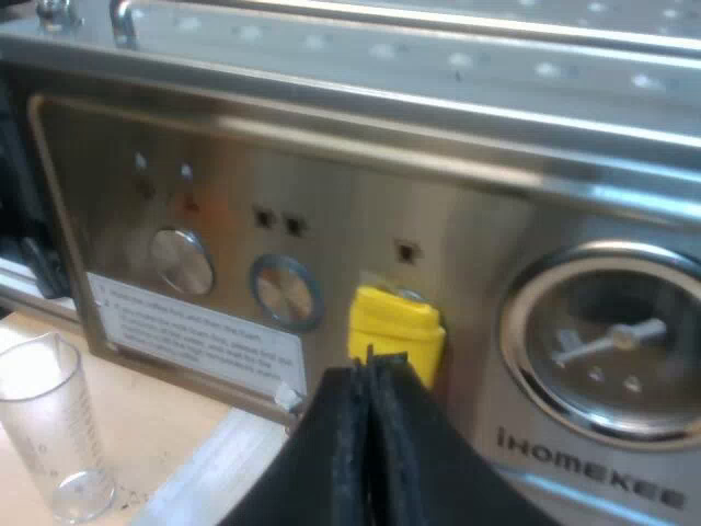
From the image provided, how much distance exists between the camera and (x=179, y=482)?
39.5cm

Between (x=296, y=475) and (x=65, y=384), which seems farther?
(x=65, y=384)

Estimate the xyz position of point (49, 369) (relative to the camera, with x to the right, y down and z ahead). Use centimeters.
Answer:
(-18.6, 5.7, 40.5)

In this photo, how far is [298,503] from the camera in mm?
75

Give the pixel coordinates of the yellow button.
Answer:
(394,323)

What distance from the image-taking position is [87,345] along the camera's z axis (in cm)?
56.8

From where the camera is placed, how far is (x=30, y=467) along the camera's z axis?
1.276 feet

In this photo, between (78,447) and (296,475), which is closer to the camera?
(296,475)

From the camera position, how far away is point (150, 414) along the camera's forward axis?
0.50 m

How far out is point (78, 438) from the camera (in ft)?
1.29

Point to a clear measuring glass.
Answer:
(49, 427)

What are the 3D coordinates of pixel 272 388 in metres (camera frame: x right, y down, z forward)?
(-0.054, 0.069, 0.408)

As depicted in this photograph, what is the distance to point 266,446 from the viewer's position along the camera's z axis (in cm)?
41.8

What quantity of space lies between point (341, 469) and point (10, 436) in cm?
35.4

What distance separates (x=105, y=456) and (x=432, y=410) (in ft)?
1.29

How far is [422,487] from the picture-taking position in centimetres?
7.8

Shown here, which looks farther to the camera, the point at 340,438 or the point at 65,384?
the point at 65,384

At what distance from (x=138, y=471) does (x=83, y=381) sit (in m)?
0.10

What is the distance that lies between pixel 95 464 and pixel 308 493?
0.39 m
